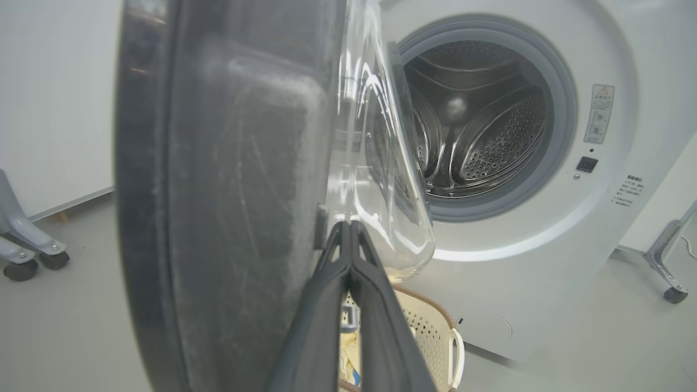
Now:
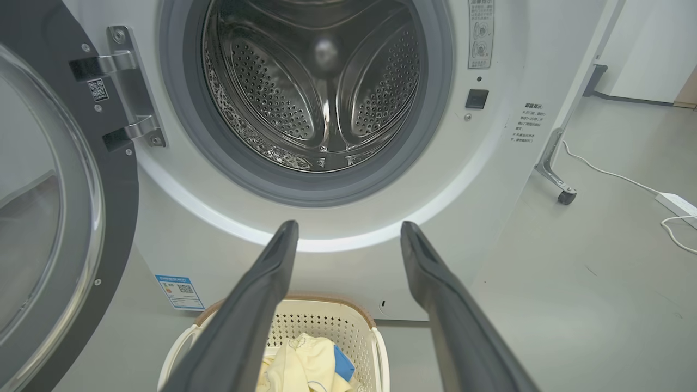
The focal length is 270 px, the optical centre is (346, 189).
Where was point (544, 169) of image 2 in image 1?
[653, 259]
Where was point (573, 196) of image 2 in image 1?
[683, 295]
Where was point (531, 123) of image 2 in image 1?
[631, 191]
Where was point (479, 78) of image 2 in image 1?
[591, 150]
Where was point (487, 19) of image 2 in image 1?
[605, 110]
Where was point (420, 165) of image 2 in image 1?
[526, 206]
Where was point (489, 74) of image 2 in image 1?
[600, 148]
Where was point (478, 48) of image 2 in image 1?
[594, 128]
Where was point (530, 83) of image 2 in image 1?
[634, 160]
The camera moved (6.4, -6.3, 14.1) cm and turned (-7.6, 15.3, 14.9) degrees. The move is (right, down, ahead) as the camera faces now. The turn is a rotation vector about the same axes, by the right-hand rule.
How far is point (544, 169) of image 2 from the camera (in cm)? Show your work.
Same point in image 1: (653, 259)
Lens distortion: too large to triangulate
Depth by eye: about 105.5 cm
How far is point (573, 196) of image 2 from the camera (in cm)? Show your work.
Same point in image 1: (683, 295)
Lens distortion: too large to triangulate
Depth by eye: about 94.5 cm
